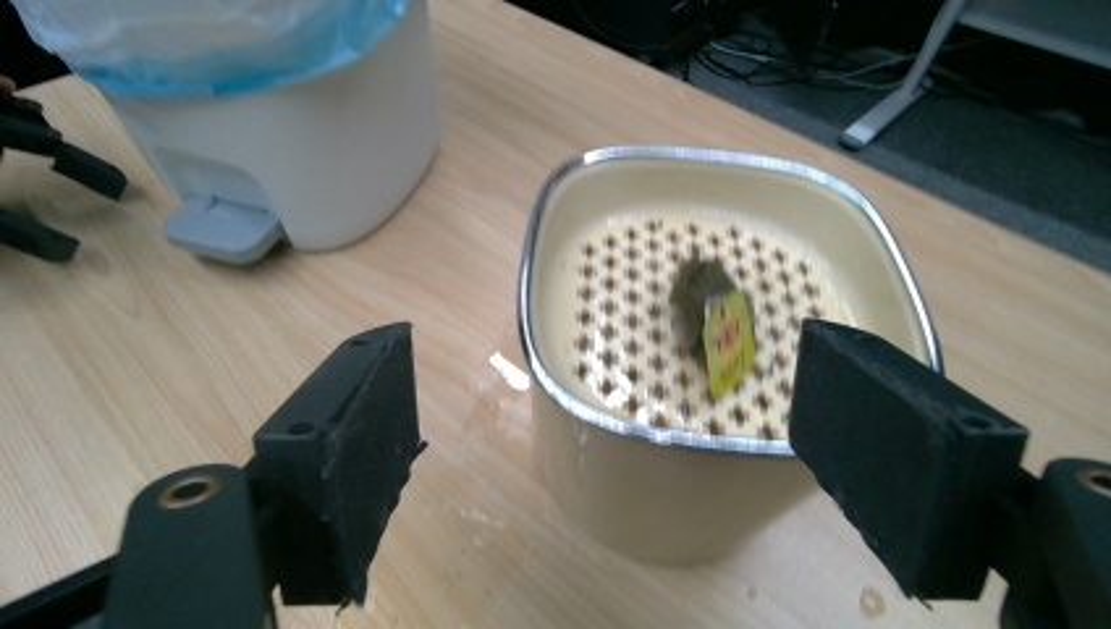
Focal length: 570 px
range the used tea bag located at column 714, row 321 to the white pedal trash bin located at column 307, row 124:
244 mm.
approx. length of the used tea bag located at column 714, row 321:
47 mm.
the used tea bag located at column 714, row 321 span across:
28 mm.
